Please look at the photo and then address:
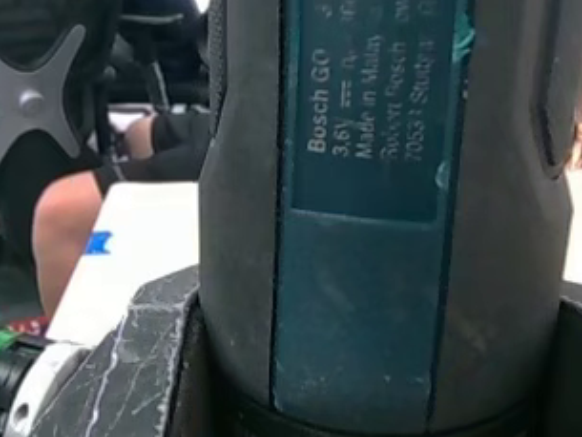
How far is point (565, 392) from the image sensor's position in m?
0.08

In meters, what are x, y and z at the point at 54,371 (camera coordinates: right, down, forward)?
(-0.082, 0.053, 0.264)

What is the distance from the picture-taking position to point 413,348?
0.221ft

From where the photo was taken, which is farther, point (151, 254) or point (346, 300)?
point (151, 254)

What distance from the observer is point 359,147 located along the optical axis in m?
0.06

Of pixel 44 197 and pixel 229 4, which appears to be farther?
pixel 44 197

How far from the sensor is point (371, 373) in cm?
6.9

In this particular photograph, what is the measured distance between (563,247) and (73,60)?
4.935 feet

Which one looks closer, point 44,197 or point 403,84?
point 403,84

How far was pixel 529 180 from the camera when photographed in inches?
2.53

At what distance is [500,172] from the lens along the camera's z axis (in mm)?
63

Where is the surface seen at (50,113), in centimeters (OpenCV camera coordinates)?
(-47.2, -20.6, 148.8)

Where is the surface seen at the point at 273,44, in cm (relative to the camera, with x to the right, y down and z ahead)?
(-0.1, -1.4, 6.2)

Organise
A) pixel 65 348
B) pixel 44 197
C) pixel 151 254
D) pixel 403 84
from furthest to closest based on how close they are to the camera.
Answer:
pixel 44 197
pixel 151 254
pixel 65 348
pixel 403 84

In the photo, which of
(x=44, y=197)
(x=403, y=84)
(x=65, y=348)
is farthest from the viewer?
(x=44, y=197)

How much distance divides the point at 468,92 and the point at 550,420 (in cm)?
3.9

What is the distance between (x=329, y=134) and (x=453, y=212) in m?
0.01

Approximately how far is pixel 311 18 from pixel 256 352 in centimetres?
3.1

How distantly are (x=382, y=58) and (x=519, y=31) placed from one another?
0.038ft

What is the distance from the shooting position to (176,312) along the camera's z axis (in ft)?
0.25

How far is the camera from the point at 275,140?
0.06 meters

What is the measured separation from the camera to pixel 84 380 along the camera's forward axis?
6.8 cm
